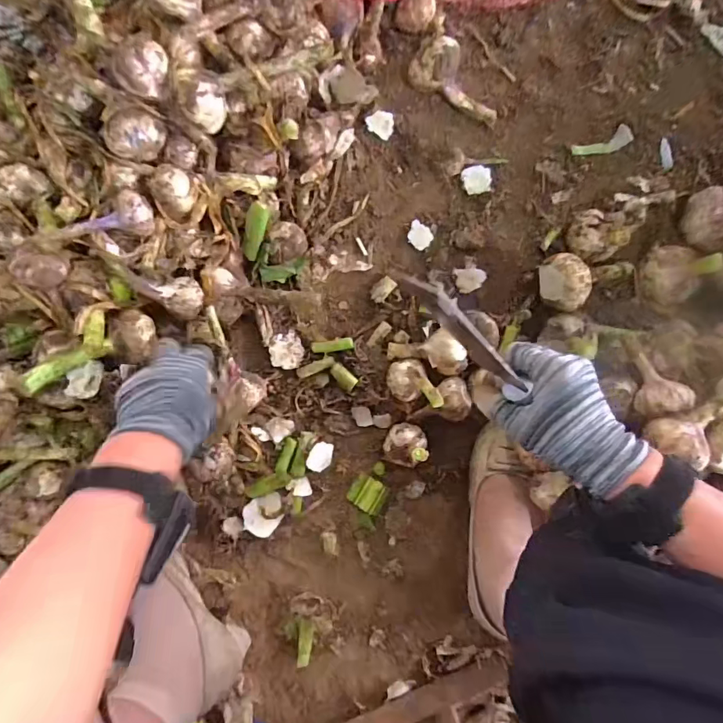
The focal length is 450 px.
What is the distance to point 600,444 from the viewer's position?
30.5 centimetres

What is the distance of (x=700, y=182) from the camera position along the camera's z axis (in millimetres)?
495

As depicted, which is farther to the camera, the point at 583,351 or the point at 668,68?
the point at 668,68

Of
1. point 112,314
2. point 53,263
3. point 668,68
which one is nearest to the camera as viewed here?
point 53,263

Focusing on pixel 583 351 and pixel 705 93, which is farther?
pixel 705 93

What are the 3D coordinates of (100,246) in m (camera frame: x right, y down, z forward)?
(-0.238, -0.105, 0.407)

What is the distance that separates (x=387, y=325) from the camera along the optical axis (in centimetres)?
50.4

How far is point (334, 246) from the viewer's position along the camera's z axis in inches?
20.02

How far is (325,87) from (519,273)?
0.945 ft

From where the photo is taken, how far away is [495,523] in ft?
1.492

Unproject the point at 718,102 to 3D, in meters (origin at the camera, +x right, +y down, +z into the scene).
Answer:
(0.393, -0.285, 0.492)

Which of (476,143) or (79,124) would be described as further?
(476,143)

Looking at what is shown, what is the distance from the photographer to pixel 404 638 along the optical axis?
549 mm

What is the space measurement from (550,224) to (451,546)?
0.393 metres

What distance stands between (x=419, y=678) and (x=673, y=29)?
802 millimetres

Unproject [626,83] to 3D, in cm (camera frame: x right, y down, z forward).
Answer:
(29.8, -31.3, 50.2)

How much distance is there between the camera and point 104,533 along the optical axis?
0.281m

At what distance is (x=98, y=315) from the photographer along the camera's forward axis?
423mm

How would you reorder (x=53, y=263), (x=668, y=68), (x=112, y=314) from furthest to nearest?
(x=668, y=68) > (x=112, y=314) > (x=53, y=263)

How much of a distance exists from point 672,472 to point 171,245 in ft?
1.553

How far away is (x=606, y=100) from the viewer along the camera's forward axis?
1.651ft

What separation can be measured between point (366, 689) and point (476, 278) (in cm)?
51.8

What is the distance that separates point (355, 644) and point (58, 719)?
1.315 feet
